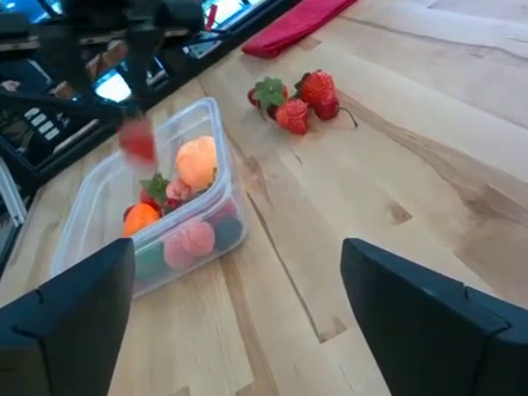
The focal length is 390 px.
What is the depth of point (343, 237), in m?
0.260
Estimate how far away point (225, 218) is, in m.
0.301
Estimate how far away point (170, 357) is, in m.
0.269
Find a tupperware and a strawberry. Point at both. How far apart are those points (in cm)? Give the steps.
Tupperware: at (110, 189), depth ≈ 44.2 cm
Strawberry: at (291, 114), depth ≈ 36.6 cm
Offset across the image ≈ 20.4 cm
Depth offset = 44.2 - 36.6 = 7.6 cm
Total distance = sqrt(offset across the image^2 + depth offset^2) = sqrt(20.4^2 + 7.6^2) = 21.8 cm
